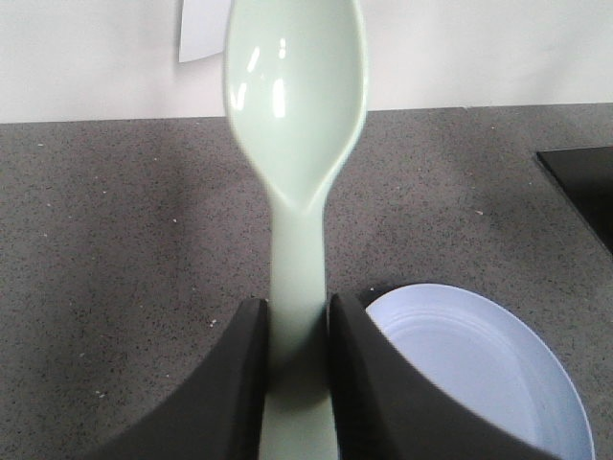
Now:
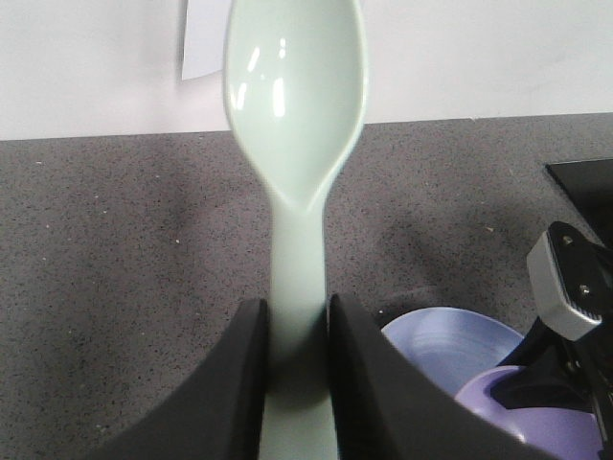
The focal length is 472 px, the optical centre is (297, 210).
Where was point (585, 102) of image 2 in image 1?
[576, 91]
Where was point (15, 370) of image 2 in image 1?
[17, 339]
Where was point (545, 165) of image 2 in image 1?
[536, 152]
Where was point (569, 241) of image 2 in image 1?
moved
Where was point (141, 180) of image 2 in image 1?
[139, 162]
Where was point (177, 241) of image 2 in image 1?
[174, 220]
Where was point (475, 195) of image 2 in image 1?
[466, 180]
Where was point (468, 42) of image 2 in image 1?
[460, 30]
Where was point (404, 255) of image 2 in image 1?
[396, 236]
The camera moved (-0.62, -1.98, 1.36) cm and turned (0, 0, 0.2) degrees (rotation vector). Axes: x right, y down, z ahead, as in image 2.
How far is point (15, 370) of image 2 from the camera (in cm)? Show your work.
Match in image 1: (17, 339)
Lens distortion: small
Without the rotation = (17, 339) rotated by (0, 0, -0.2) degrees = (17, 340)
Disparity in y = 340 - 370 = -30 px
Pixels from centre = 340 - 210 = 130 px
Depth = (focal length * move down - pixels from centre * move ahead) / disparity = (472 * (-1.98) - 130 * 1.36) / (-30) = (-934.56 - 176.8) / (-30) = -1111.36 / (-30) = 37.0 cm
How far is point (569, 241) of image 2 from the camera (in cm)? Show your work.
Match in image 1: it moved, so can't triangulate
Estimated depth: about 28.8 cm
